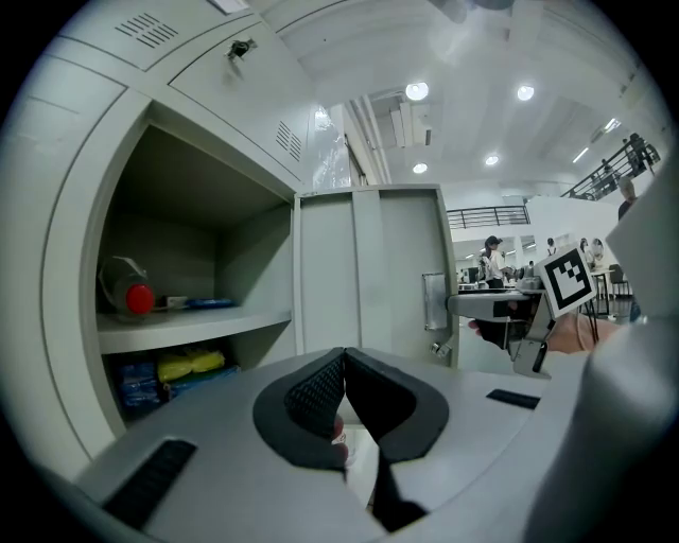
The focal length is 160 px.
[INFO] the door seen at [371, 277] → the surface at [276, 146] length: 25.7 centimetres
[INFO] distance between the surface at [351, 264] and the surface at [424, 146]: 551.1 centimetres
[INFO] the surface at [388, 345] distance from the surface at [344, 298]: 10.0 centimetres
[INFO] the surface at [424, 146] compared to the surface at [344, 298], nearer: The surface at [344, 298]
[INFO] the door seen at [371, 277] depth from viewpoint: 23.8 centimetres
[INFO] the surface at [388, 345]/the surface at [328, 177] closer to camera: The surface at [388, 345]
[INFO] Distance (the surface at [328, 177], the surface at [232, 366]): 64.3 centimetres
